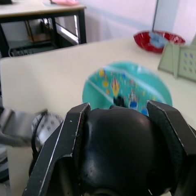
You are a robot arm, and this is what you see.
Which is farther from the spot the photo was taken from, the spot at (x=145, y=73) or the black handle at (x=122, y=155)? the spot at (x=145, y=73)
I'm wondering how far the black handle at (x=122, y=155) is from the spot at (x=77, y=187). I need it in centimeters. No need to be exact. 2 centimeters
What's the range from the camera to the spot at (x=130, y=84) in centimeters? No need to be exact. 28 centimeters
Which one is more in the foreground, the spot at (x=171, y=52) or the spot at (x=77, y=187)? the spot at (x=77, y=187)
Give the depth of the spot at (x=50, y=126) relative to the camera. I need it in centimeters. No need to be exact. 29 centimeters
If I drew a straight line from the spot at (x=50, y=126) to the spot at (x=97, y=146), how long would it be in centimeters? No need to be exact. 24 centimeters
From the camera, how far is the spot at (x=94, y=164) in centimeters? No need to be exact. 6 centimeters
